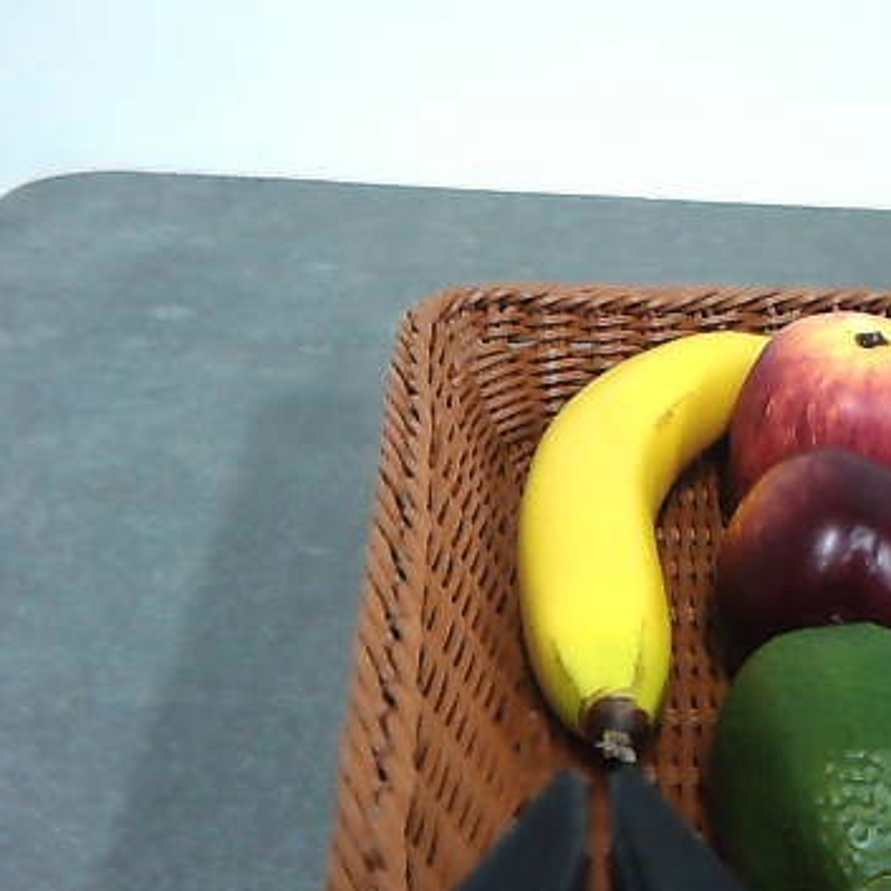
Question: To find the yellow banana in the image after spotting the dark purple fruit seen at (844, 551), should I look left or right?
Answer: left

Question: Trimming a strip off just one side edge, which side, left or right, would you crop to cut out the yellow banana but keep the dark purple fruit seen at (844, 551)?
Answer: left

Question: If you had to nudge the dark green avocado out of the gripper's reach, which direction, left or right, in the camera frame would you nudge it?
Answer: right

